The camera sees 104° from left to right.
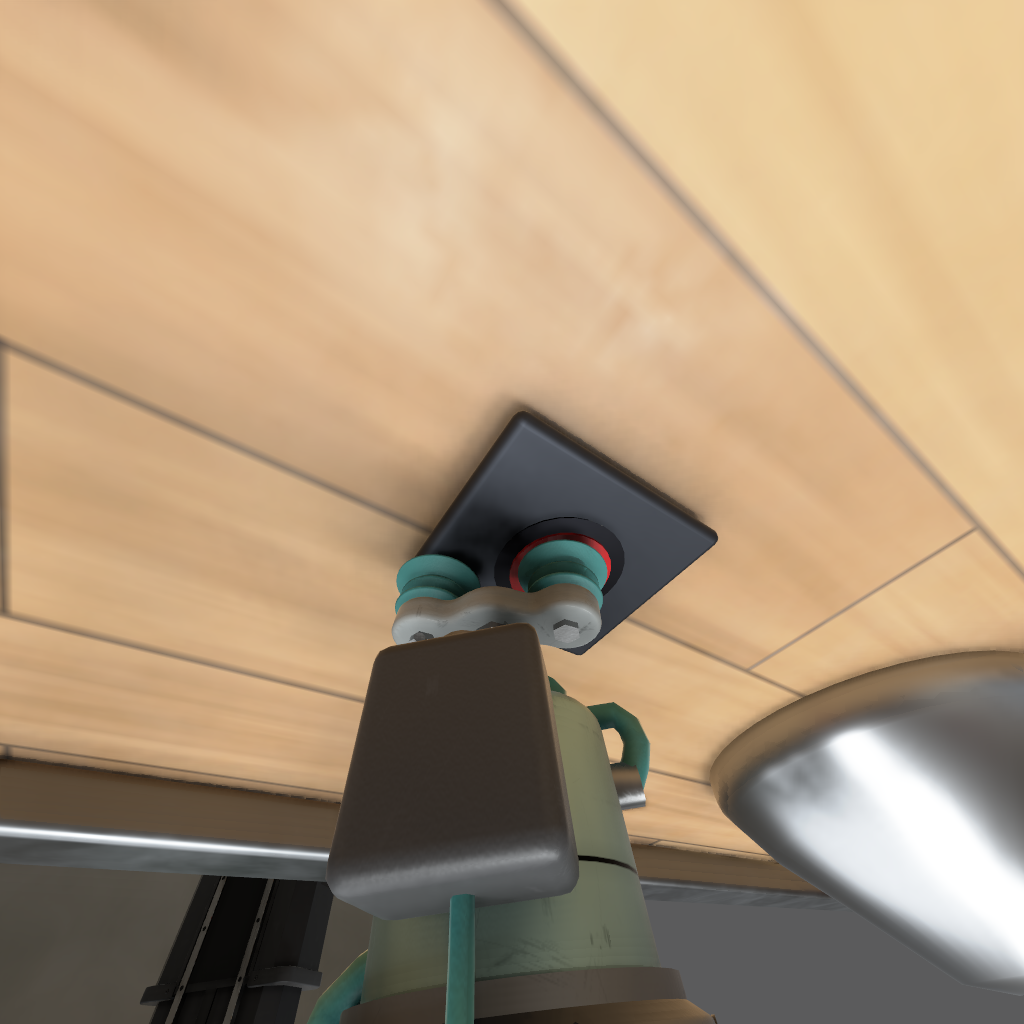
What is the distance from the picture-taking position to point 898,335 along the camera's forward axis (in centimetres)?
12.8

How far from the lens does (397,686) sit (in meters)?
0.07

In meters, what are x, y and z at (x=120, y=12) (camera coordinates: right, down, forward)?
(-0.077, -0.099, 0.078)

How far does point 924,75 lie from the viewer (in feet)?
0.30

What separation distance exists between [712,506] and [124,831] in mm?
376

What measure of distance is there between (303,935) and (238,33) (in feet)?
3.16

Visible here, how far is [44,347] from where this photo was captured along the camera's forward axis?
0.11 m

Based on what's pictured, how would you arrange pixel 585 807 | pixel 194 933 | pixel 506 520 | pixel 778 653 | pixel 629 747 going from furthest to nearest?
pixel 194 933 → pixel 778 653 → pixel 506 520 → pixel 629 747 → pixel 585 807

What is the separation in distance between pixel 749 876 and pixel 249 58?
765mm

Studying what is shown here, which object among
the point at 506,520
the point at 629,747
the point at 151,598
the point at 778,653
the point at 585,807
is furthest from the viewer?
the point at 778,653

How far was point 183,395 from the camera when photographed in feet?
0.40

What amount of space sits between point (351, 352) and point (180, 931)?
1000 millimetres

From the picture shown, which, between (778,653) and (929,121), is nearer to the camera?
(929,121)

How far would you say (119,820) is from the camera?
23.7 cm

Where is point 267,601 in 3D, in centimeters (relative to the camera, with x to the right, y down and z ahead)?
(-10.9, 4.0, 17.5)

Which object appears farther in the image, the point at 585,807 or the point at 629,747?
the point at 629,747

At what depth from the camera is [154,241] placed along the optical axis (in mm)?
99

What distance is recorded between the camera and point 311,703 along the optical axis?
0.23 metres

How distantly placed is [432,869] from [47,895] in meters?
3.68

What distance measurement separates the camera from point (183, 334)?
11.2 cm

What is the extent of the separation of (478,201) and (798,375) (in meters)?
0.12

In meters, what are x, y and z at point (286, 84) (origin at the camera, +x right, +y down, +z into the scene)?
(-0.049, -0.093, 0.085)
